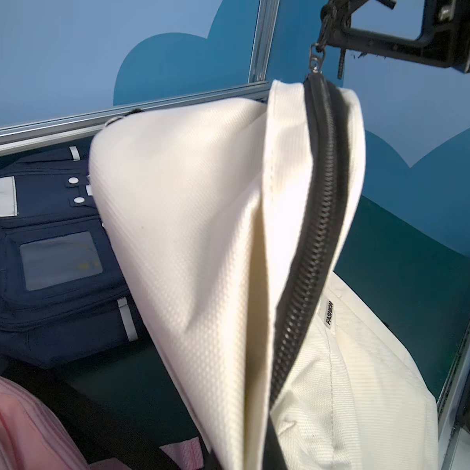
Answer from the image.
You point straight at the black zipper at (316, 244) after moving 2.3 cm to the right and 5.0 cm up.
Along where the gripper points, the separation between its tips and the black zipper at (316, 244) is 1.3 cm.
